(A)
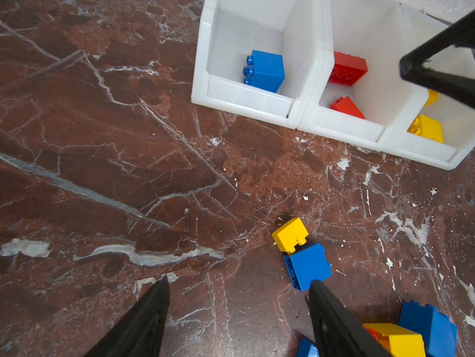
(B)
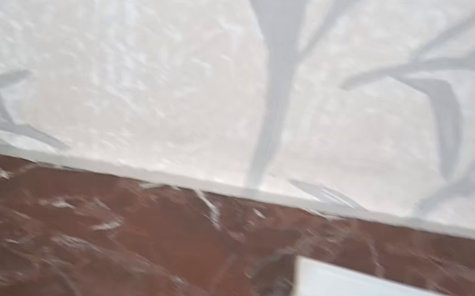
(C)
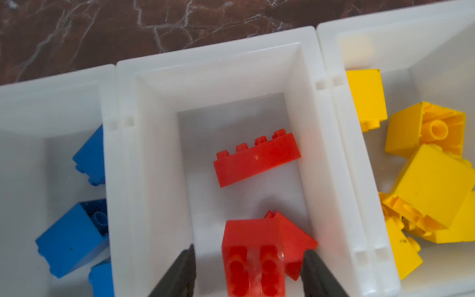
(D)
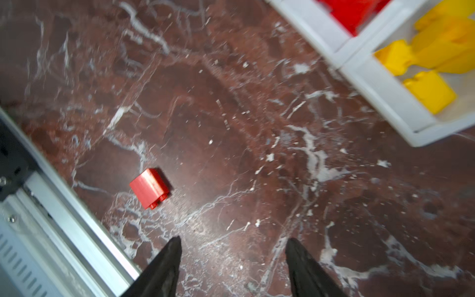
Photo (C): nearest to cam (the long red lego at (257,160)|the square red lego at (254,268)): The square red lego.
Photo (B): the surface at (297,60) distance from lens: 0.473 metres.
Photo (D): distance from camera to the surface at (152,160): 0.233 metres.
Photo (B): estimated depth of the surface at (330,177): 0.546 metres.
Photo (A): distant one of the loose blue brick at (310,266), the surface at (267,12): The surface at (267,12).
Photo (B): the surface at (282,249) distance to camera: 0.453 metres.
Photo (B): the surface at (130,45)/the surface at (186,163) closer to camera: The surface at (130,45).
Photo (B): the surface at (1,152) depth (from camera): 0.498 metres.
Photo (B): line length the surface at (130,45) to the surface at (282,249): 0.262 metres.
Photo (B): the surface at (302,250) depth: 0.458 metres.
